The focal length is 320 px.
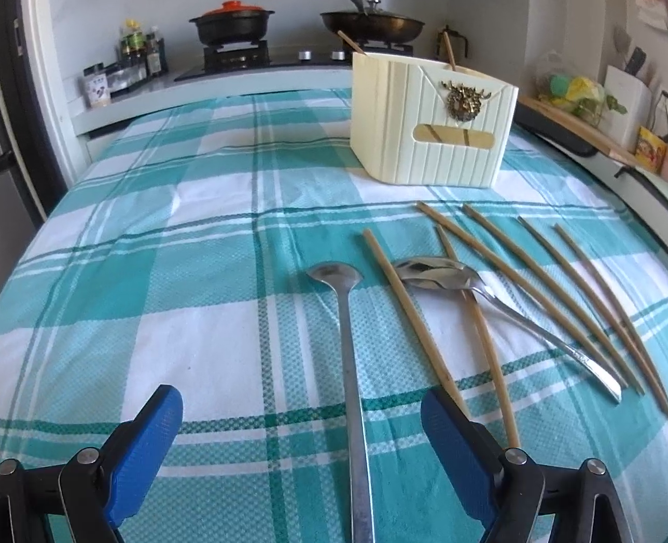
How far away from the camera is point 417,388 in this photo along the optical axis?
152mm

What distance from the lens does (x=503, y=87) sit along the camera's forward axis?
24.7 cm

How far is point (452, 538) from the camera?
9.4 cm

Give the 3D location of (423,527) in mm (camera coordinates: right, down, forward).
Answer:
(42, 105, 99)

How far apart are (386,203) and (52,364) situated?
0.29 meters

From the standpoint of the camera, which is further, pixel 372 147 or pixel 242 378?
pixel 372 147

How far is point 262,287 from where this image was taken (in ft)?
0.65

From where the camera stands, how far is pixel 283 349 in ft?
0.54

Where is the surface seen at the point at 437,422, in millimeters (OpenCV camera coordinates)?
(36, 50, 96)

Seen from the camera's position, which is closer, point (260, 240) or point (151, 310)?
point (151, 310)

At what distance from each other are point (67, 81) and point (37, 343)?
0.71 m

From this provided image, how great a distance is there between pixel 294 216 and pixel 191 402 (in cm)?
16.8

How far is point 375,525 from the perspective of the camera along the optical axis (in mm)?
101

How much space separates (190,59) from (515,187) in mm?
1162

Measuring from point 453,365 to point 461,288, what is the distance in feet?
0.18

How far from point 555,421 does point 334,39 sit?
1.33m

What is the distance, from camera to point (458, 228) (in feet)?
0.82

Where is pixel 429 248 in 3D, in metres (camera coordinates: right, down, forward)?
(0.073, -0.018, 0.237)

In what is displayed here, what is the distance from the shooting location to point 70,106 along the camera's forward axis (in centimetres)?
48.1

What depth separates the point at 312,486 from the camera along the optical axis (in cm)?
11.3

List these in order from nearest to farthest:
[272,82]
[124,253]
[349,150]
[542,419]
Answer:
[542,419]
[124,253]
[349,150]
[272,82]

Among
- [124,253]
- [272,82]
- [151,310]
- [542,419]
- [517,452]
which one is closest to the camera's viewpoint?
[517,452]

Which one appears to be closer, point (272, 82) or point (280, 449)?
point (280, 449)
